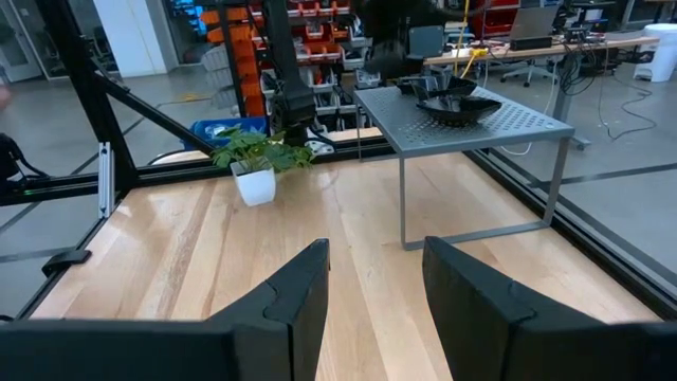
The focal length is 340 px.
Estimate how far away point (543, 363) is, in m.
0.051
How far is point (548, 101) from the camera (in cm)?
341.0
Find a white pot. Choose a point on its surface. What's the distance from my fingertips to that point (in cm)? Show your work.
Where the fingertips would meet: pixel (373, 251), depth ≈ 10.9 cm
White pot: pixel (255, 183), depth ≈ 59.8 cm
Ahead = object depth - fingertip depth = 59.8 - 10.9 = 48.9 cm
Right of the fingertips ≈ -15.9 cm
Down from the fingertips ≈ -3.5 cm
Total distance = sqrt(ahead^2 + right^2 + down^2) = sqrt(48.9^2 + (-15.9)^2 + (-3.5)^2) = 51.5 cm
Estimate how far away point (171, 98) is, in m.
3.837
